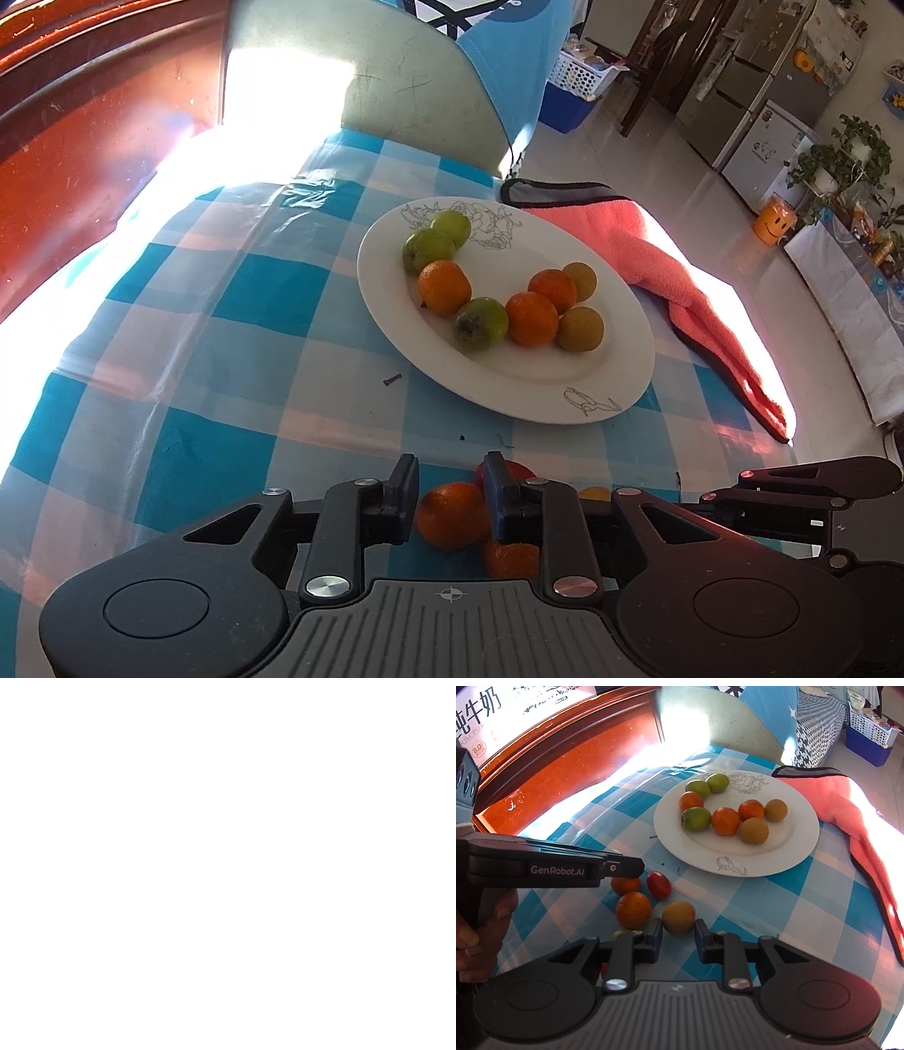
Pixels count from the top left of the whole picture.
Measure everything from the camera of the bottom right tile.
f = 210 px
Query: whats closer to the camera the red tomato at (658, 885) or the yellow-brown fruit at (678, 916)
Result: yellow-brown fruit
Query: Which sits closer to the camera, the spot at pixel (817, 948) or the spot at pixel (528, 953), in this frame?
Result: spot at pixel (817, 948)
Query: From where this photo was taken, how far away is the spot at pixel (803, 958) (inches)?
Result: 2.6
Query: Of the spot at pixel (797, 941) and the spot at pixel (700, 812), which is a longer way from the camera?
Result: spot at pixel (700, 812)
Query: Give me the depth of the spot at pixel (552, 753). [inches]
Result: 10.9
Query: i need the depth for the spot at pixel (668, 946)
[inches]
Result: 6.8
